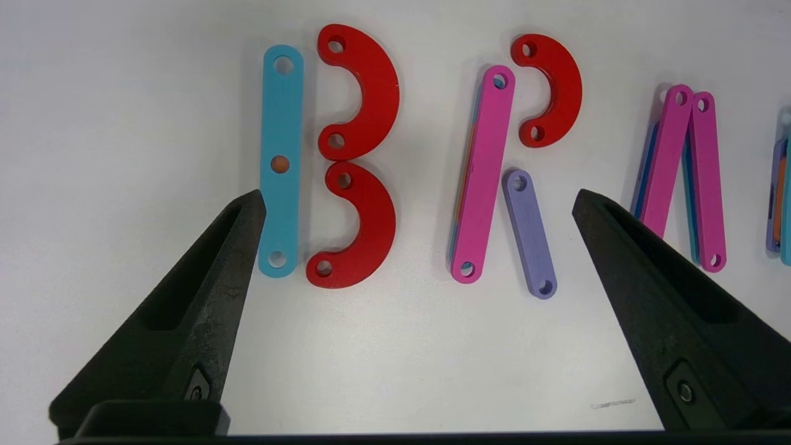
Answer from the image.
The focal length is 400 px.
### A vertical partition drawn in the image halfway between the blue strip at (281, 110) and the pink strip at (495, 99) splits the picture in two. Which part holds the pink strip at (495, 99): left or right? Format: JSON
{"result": "right"}

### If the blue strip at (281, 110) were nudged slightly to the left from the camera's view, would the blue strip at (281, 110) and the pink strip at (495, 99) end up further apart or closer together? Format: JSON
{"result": "further apart"}

